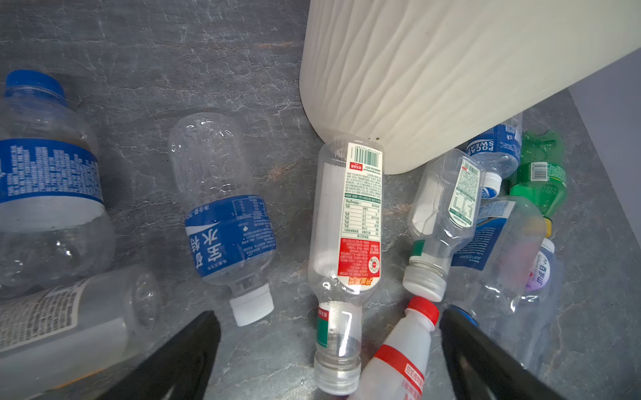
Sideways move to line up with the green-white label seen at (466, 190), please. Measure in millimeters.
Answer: right by 161 mm
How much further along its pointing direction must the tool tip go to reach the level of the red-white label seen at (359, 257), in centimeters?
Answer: 8.7 cm
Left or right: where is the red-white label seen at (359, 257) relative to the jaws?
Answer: right
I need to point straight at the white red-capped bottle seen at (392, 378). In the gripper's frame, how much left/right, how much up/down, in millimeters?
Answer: right by 60 mm and down by 132 mm
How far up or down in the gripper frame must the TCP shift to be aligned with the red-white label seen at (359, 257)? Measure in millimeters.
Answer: down by 41 mm
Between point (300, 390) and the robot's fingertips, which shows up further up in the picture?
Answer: the robot's fingertips
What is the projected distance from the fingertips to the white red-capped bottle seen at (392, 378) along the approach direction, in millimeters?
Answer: 47 mm
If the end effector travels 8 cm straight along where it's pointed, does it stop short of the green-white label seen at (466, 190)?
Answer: yes
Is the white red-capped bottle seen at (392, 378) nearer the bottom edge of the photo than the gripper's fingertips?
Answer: yes
